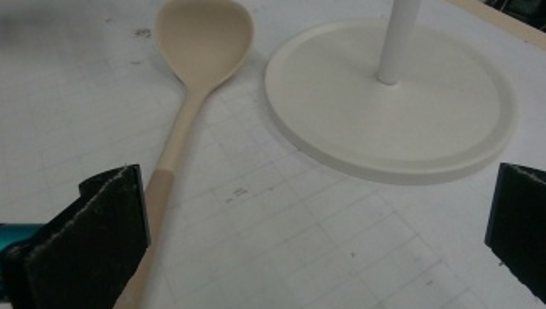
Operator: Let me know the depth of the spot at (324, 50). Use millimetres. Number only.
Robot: 339
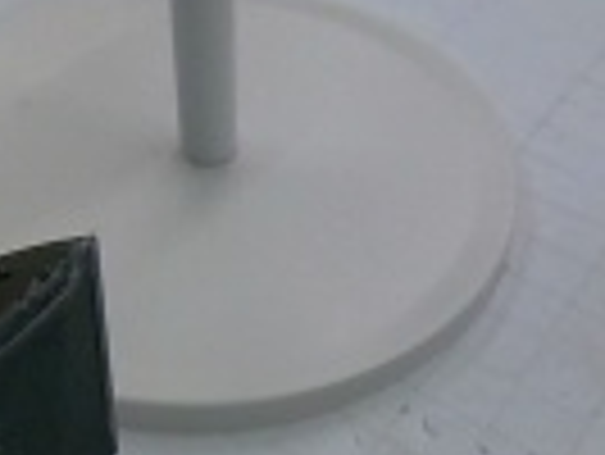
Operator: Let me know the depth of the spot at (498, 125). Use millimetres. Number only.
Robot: 358
